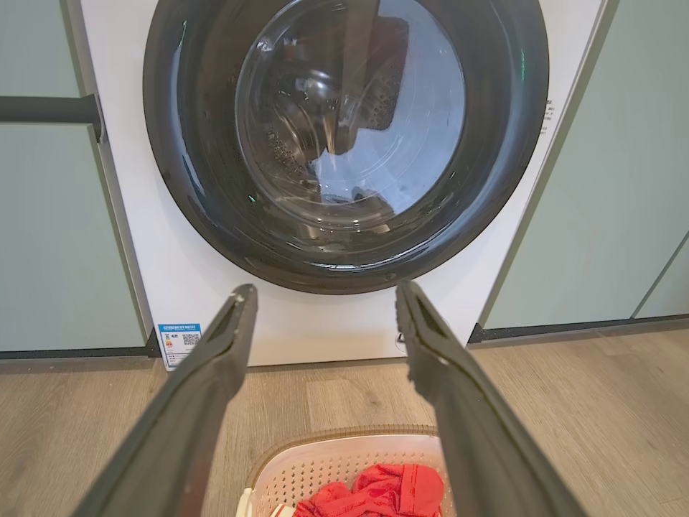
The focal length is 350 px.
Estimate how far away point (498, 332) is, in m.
0.756
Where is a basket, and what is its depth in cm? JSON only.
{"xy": [326, 458], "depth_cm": 45.2}
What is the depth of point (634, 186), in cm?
61.2
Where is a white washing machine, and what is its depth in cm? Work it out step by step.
Position in the image: (332, 126)
Edges: (110, 183), (535, 183)
Span in the image = 535 - 110 = 425 px
Real span ~ 60.8 cm
Distance from the camera = focal length * real span / span in the image = 350 * 60.8 / 425 = 50.1 cm
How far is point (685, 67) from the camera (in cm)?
51.0
